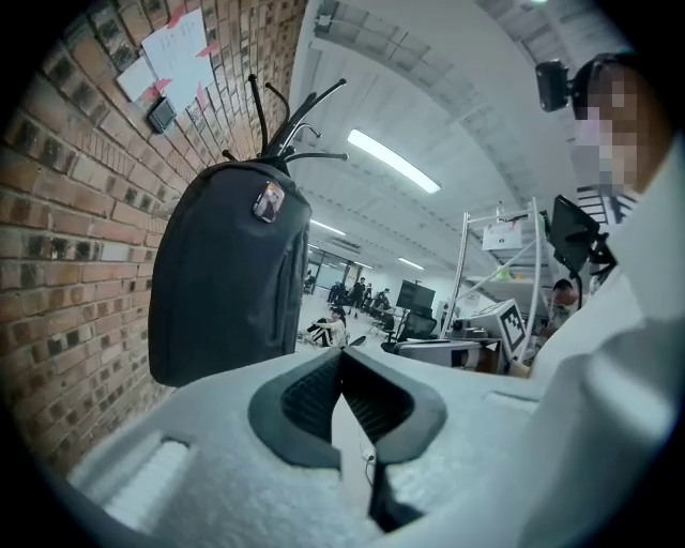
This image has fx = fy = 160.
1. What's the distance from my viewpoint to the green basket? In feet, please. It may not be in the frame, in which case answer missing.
missing
2. How far does the backpack lie from the point of view of this shot? In feet, please. It may not be in the frame, in which case answer missing.
0.7
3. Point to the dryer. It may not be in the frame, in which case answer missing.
missing
4. I'm wondering how far the surface at (397, 188) is from the surface at (412, 138). In feet, please.
3.6
5. Report the depth value at the surface at (406, 139). In feet, please.
4.9
